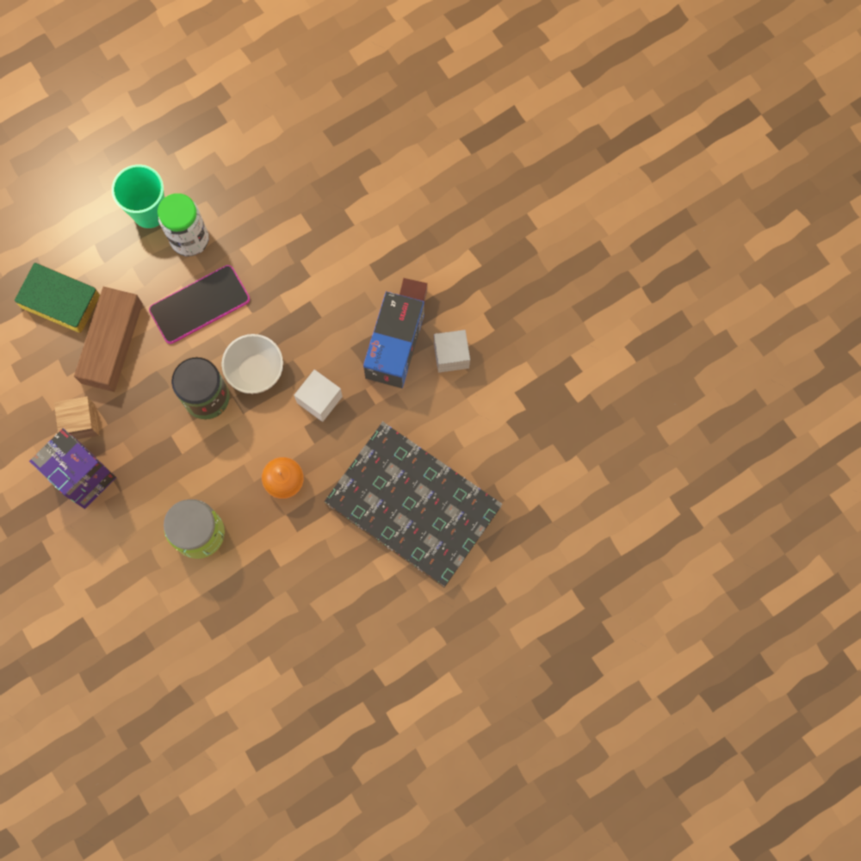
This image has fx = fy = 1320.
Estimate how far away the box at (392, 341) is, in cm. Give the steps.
Physical size ≈ 13.9 cm
Edge pixels: (381, 382), (406, 297)
Apparent size = √((406 − 381)² + (382 − 297)²) = 89 px
Distance = focal length × physical size / apparent size = 1320 × 13.9 / 89 = 206.2 cm
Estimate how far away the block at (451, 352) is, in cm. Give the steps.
Physical size ≈ 5.8 cm
Edge pixels: (449, 332), (454, 369)
Apparent size = √((454 − 449)² + (369 − 332)²) = 37 px
Distance = focal length × physical size / apparent size = 1320 × 5.8 / 37 = 206.9 cm
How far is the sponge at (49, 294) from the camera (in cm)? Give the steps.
Physical size ≈ 11.8 cm
Edge pixels: (23, 283), (91, 312)
Apparent size = √((91 − 23)² + (312 − 283)²) = 74 px
Distance = focal length × physical size / apparent size = 1320 × 11.8 / 74 = 210.5 cm
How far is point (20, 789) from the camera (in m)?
1.969
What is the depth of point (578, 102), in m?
2.225
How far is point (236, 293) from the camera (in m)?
2.137
